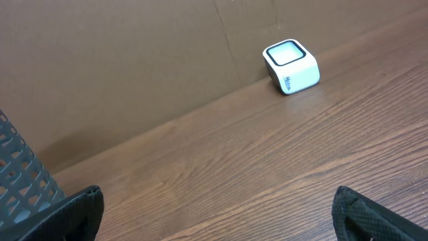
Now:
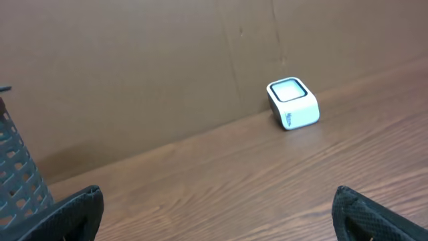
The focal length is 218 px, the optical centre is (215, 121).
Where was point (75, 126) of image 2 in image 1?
[71, 113]
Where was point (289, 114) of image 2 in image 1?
[288, 77]
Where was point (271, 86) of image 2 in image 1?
[268, 51]
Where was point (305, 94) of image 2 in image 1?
[303, 55]
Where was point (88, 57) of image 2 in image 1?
[73, 38]
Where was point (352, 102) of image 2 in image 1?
[354, 59]
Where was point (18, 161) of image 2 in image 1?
[13, 149]
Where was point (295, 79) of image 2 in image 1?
[293, 40]
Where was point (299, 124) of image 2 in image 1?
[299, 88]
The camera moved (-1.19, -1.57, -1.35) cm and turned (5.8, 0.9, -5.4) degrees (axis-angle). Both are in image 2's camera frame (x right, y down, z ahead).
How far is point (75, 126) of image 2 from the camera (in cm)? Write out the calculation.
Same point in image 1: (71, 113)
Lens distortion: small
With the camera's turn undone = (71, 113) rotated by (-5.8, -0.9, 5.4) degrees = (67, 121)
Disparity in x = 67 - 75 = -8 px, too small to triangulate
Estimated depth ≈ 60.6 cm
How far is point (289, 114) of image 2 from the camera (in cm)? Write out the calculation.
Same point in image 1: (288, 77)
Lens distortion: small
With the camera's turn undone = (288, 77) rotated by (-5.8, -0.9, 5.4) degrees = (286, 106)
Disparity in y = 106 - 114 = -8 px, too small to triangulate
Estimated depth ≈ 50.1 cm
